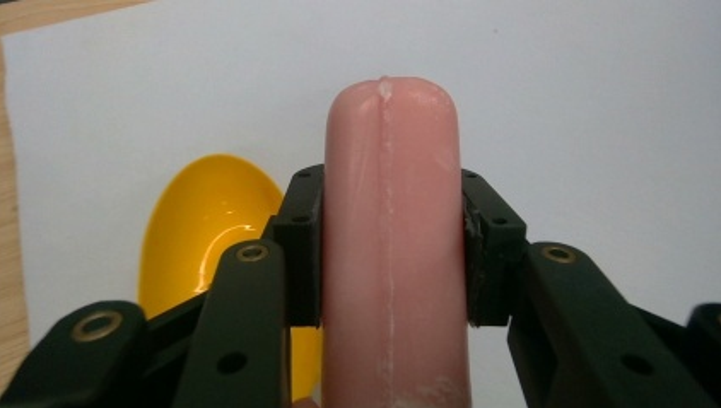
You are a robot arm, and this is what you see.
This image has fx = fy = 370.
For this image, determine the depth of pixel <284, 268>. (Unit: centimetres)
7.3cm
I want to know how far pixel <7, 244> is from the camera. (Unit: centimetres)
20.9cm
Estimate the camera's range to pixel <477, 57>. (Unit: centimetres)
29.1cm
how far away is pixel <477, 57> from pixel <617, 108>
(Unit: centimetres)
11.2cm
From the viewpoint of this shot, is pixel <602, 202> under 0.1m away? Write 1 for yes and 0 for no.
0
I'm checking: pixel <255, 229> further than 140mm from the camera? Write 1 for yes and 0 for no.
1
